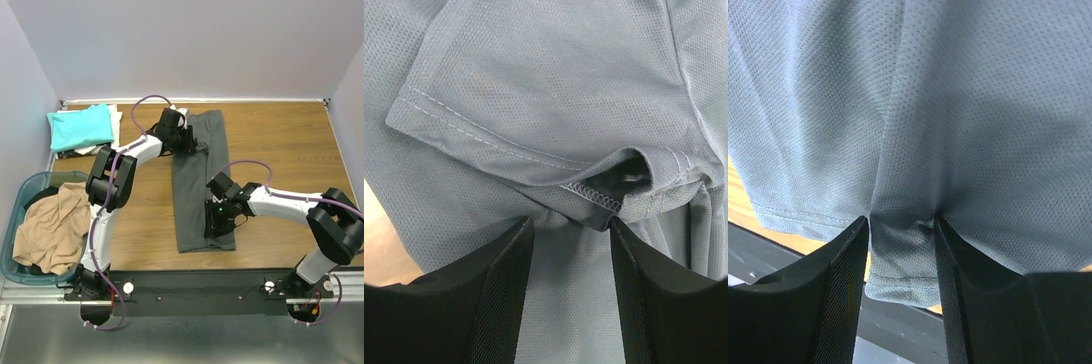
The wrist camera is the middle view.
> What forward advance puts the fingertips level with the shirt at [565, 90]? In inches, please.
That'd be 1.8 inches.
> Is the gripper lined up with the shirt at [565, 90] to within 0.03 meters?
No
